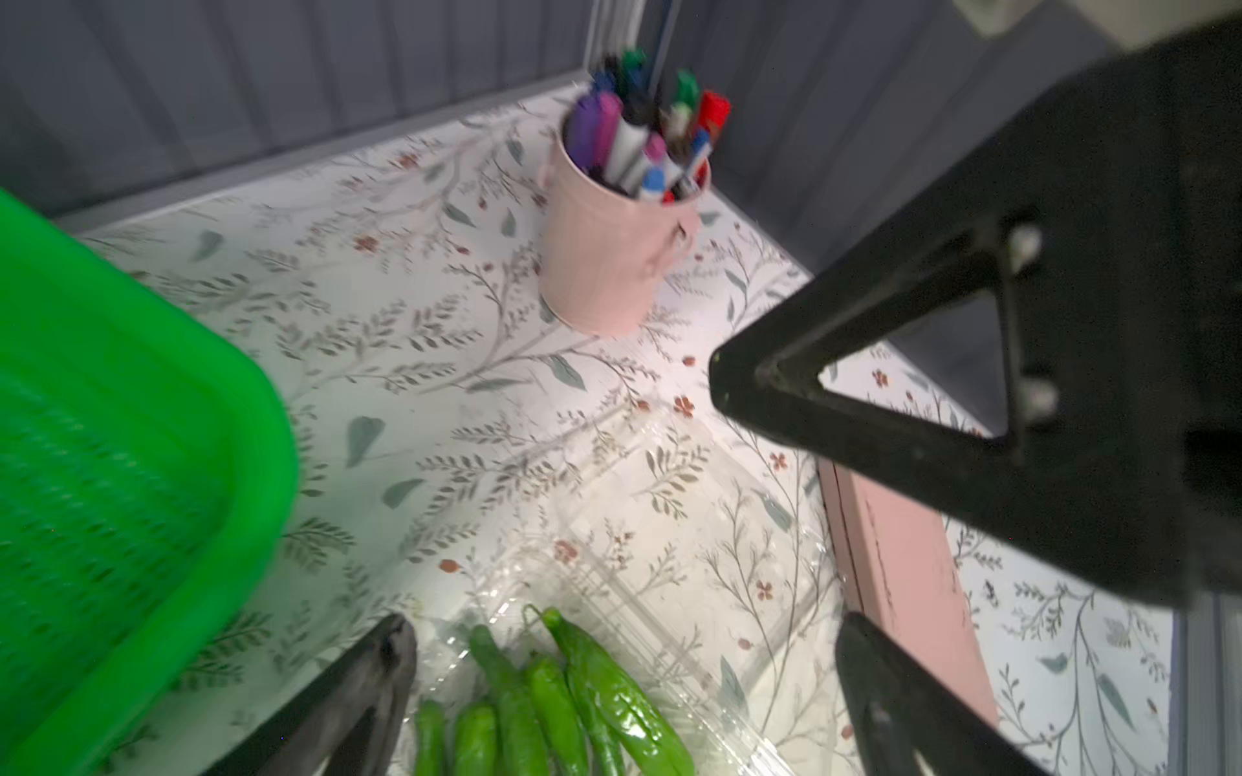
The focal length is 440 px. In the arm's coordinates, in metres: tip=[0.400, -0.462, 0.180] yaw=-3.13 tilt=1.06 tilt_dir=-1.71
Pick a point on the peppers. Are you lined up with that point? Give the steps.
Peppers: pixel (538, 698)
Spot straight below the gripper: (547, 660)
Offset right in the picture ≈ -0.003 m
Offset up in the picture ≈ -0.014 m
Picture right, in the arm's axes = (cos(yaw), sin(yaw)) = (cos(-3.13), sin(-3.13)) = (-1.000, -0.012)
Picture up, in the arm's axes = (-sin(yaw), cos(yaw)) = (0.012, -1.000)
Move = offset right · picture right + offset up · picture up = -0.003 · (-1.000, -0.012) + (-0.014) · (0.012, -1.000) = (0.003, 0.014) m
Target = tip + move = (0.400, -0.462) + (0.003, 0.014) = (0.403, -0.448) m
Length of the move = √(0.003² + 0.014²) = 0.014 m
Lined up (within 0.02 m)? 0.014 < 0.02, so yes
